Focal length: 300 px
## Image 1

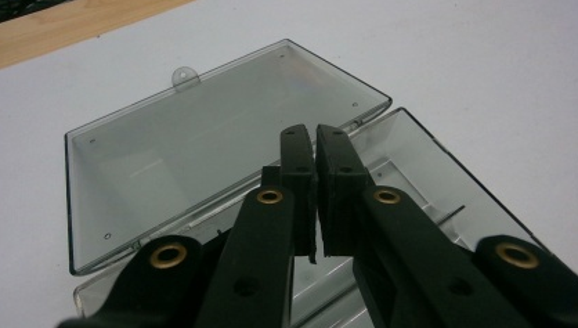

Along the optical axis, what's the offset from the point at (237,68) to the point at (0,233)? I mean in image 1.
-64 mm
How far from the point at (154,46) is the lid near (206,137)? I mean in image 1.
114 mm
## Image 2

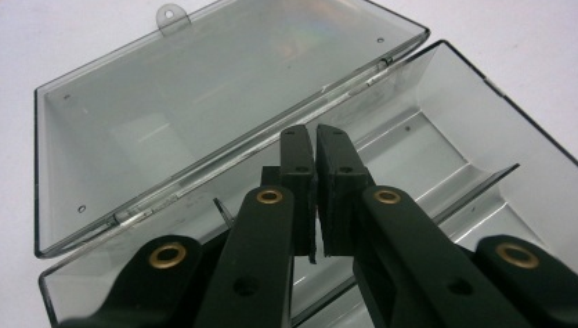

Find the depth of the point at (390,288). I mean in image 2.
65 mm
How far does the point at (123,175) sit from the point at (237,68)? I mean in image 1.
119 mm
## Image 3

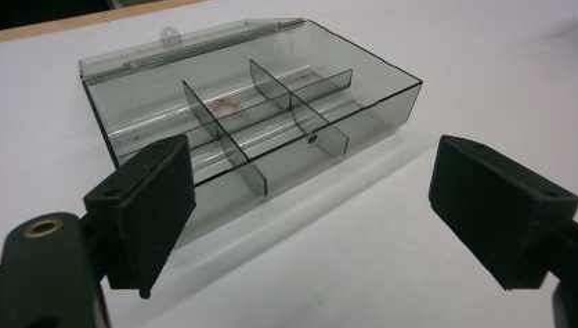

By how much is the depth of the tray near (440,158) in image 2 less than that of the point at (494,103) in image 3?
102 mm
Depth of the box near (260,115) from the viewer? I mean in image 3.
219 mm
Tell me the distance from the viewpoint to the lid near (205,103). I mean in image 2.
178 mm
